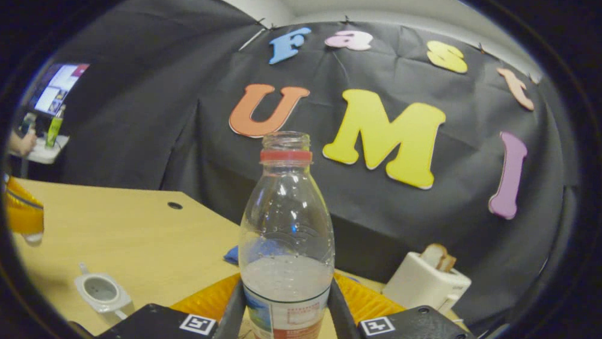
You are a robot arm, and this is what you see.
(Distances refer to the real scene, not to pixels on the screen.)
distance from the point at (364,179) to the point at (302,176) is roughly fifty centimetres
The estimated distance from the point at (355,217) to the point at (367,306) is forty-nine centimetres.
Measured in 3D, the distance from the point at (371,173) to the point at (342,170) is nine centimetres.
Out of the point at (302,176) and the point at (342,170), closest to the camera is the point at (302,176).
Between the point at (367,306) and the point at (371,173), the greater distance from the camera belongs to the point at (371,173).
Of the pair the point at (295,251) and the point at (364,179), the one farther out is the point at (364,179).
